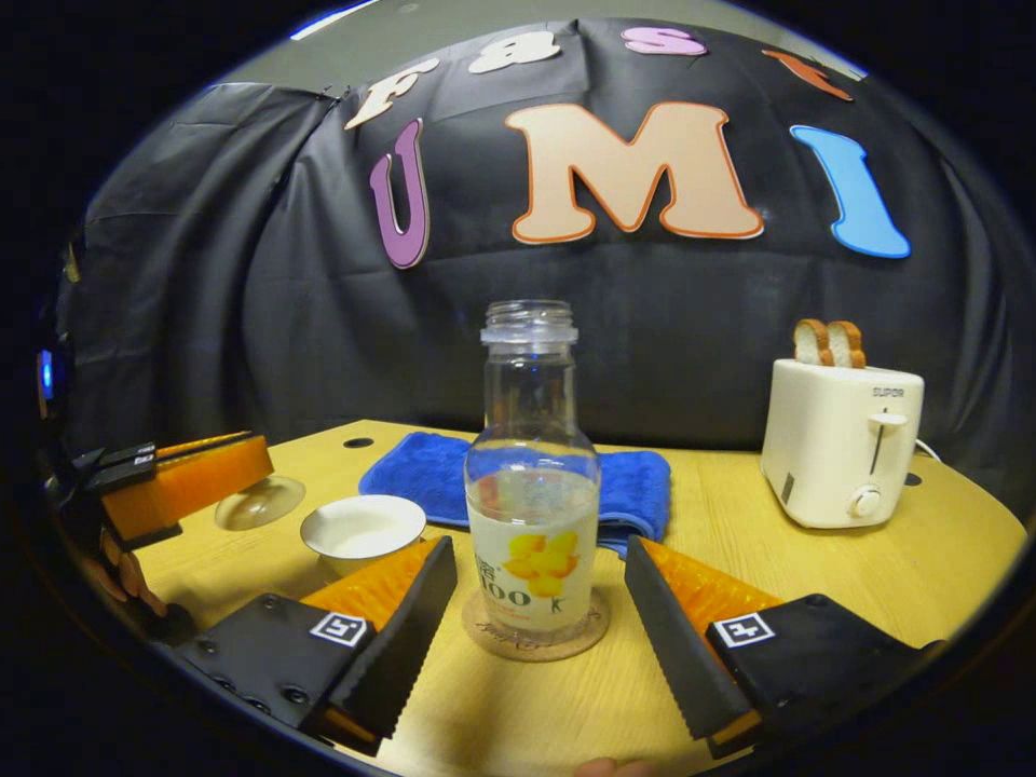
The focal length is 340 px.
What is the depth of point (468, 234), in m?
0.517
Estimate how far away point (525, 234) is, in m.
0.489
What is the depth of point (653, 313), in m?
0.464
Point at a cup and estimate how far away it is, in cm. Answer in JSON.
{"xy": [363, 527], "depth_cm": 19.6}
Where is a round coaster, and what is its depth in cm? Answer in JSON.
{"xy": [502, 645], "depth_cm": 14.9}
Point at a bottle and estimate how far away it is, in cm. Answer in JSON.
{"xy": [531, 467], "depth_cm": 12.8}
